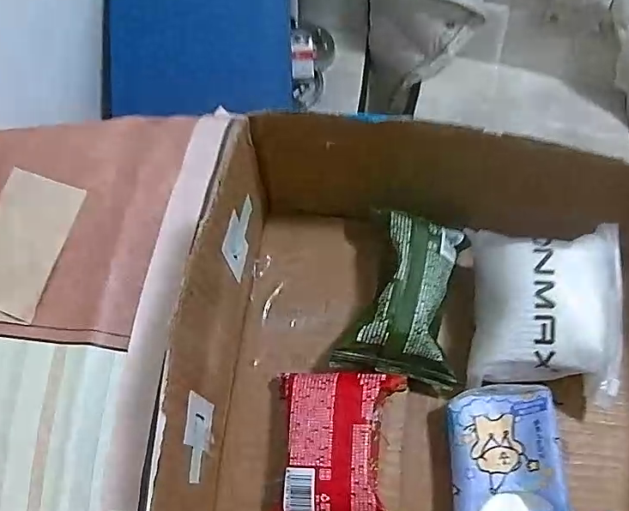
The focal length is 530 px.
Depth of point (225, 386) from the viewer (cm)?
32 centimeters.
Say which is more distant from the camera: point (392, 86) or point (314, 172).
Point (392, 86).
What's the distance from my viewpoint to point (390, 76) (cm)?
91 centimeters.
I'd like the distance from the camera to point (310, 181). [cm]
36 centimeters.
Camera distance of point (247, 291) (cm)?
36 centimeters.
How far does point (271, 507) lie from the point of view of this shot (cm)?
30 centimeters.
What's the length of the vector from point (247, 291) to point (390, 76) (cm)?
68 centimeters.
